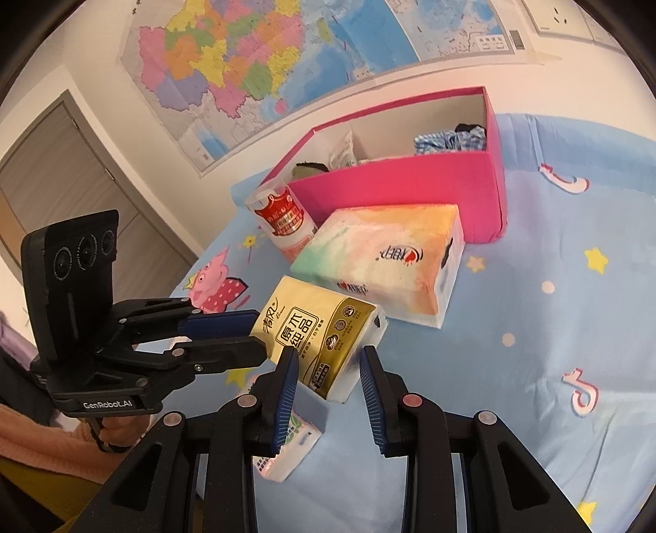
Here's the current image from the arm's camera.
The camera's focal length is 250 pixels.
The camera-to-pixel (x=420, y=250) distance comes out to 6.0 in.
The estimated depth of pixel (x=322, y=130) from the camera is 14.0 in.
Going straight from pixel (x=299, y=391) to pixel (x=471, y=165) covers 8.5 in.
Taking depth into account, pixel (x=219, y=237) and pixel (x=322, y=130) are 13.8 in apart.
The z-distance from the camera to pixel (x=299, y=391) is 7.7 in.
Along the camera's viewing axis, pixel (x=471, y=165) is 5.4 in out.
